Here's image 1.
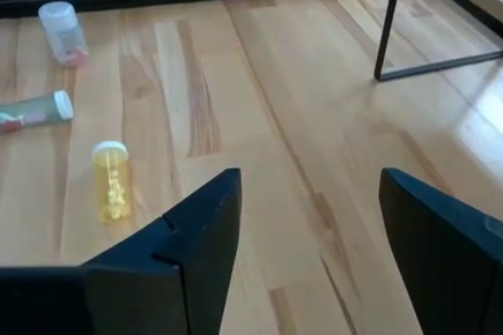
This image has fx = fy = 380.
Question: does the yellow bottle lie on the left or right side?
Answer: left

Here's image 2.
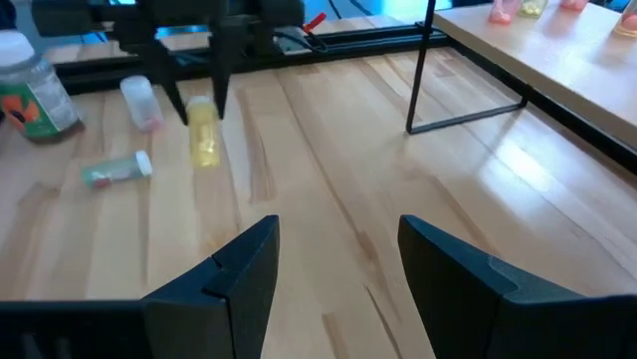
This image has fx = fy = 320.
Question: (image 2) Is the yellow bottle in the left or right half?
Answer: left

